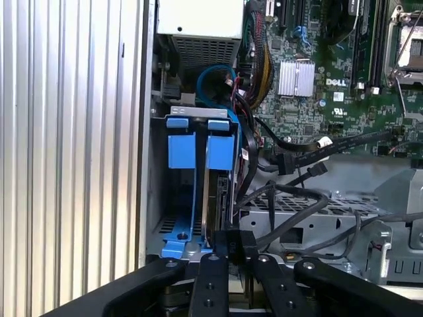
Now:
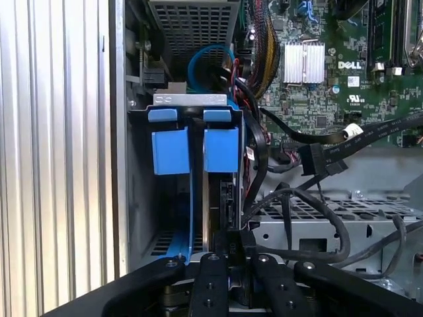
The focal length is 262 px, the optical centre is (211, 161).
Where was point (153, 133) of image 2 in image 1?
[169, 136]
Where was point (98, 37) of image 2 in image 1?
[119, 44]
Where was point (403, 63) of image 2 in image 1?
[381, 83]
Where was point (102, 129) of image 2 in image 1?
[118, 125]
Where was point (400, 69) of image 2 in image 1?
[377, 89]
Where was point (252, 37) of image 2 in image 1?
[252, 54]
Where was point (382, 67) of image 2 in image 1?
[362, 87]
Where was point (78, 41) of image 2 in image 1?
[102, 47]
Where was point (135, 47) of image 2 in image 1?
[157, 67]
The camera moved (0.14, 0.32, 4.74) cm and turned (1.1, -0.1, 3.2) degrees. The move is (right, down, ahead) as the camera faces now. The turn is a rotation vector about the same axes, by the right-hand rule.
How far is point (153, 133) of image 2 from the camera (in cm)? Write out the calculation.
Same point in image 1: (169, 136)
Lens distortion: small
Without the rotation = (169, 136) rotated by (-1.1, 0.1, -3.2) degrees = (168, 143)
Shift in x = 168 - 153 = 15 px
Pixels from centre = 168 - 211 = -43 px
Depth = (focal length · move right - pixels from centre · move ahead) / shift = (262 · 0.14 - (-43) · 4.74) / 15 = (36.68 - (-203.82)) / 15 = 240.5 / 15 = 16.0 cm
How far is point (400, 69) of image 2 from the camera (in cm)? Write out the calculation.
Same point in image 1: (377, 89)
Lens distortion: small
Without the rotation = (377, 89) rotated by (-1.1, 0.1, -3.2) degrees = (373, 85)
Shift in x = 373 - 400 = -27 px
Pixels from centre = 373 - 211 = 162 px
Depth = (focal length · move right - pixels from centre · move ahead) / shift = (262 · 0.14 - 162 · 4.74) / (-27) = (36.68 - 767.88) / (-27) = -731.2 / (-27) = 27.1 cm
